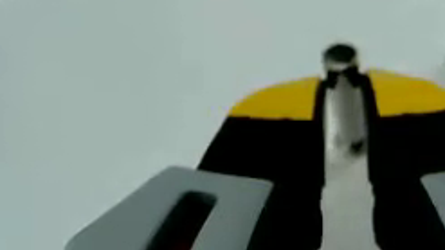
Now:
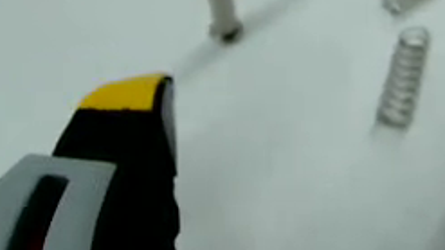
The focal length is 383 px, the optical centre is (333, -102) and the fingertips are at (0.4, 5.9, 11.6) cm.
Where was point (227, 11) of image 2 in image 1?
[355, 123]
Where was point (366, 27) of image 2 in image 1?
out of view
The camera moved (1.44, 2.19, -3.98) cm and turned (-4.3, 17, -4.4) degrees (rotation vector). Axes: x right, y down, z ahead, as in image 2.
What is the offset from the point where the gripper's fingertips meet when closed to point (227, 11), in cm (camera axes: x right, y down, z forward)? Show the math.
In image 1: (355, 123)
Lens distortion: too large to triangulate
Depth by eye ≈ 16.4 cm
Right of the camera ≈ -4.8 cm
Down from the camera ≈ 5.1 cm
From the fingertips = (right, down, depth) - fingertips = (-4.8, 5.1, 16.4) - (0.4, 5.9, 11.6) = (-5.2, -0.8, 4.8) cm
If I closed now, would that point be between the fingertips? no
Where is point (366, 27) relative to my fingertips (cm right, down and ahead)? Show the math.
In image 1: out of view, so can't triangulate
Depth by eye ≈ 19.0 cm
Right of the camera ≈ 1.7 cm
Down from the camera ≈ 6.7 cm
From the fingertips = (right, down, depth) - fingertips = (1.7, 6.7, 19.0) - (0.4, 5.9, 11.6) = (1.3, 0.8, 7.4) cm
If I closed now, would that point be between the fingertips? no
